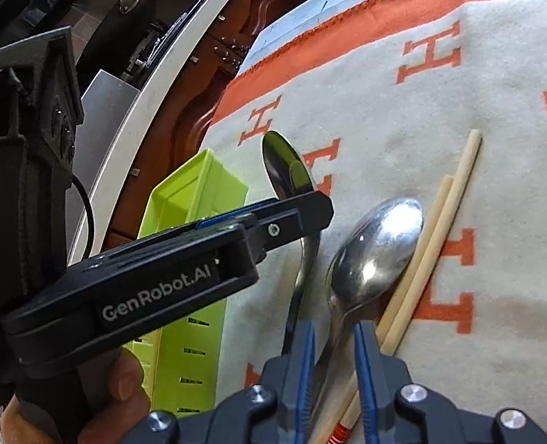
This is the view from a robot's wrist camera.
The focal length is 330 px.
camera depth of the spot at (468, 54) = 15.1 cm
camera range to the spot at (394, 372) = 8.4 cm
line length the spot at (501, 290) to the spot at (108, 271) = 13.5 cm
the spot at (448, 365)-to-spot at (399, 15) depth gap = 11.3 cm
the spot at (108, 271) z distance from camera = 8.6 cm
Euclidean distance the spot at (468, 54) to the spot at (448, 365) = 17.2 cm
